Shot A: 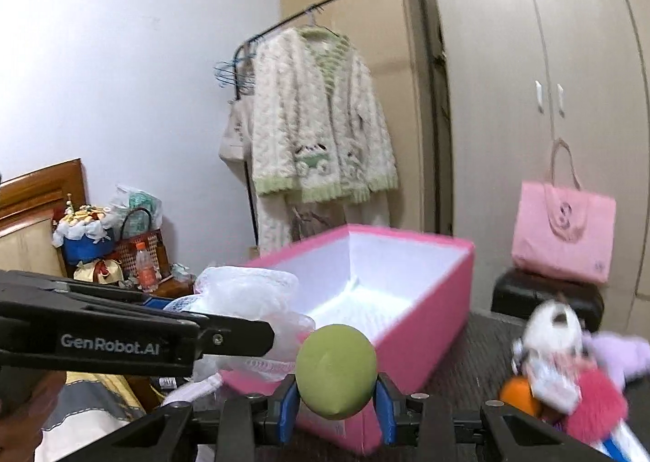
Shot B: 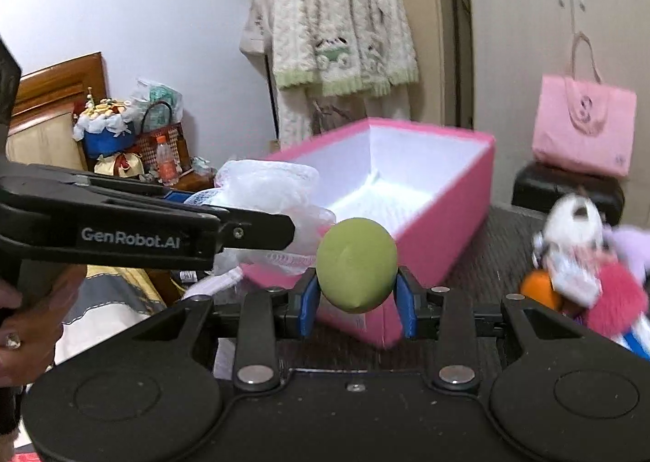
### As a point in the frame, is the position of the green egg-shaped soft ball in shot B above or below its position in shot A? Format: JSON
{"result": "above"}

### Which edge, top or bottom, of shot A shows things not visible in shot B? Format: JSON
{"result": "top"}

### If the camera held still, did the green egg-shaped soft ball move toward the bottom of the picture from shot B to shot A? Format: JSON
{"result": "yes"}

